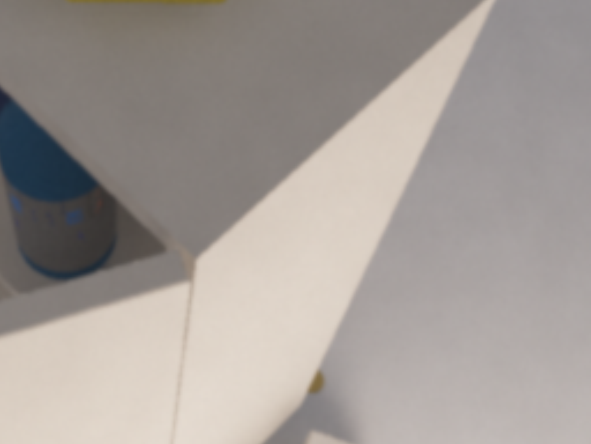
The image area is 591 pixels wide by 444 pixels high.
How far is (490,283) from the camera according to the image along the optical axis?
113.5 centimetres

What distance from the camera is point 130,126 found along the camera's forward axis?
428mm

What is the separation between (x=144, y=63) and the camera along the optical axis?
44.1 centimetres

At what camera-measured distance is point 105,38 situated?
1.456ft

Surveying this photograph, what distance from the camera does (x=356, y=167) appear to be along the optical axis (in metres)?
0.510
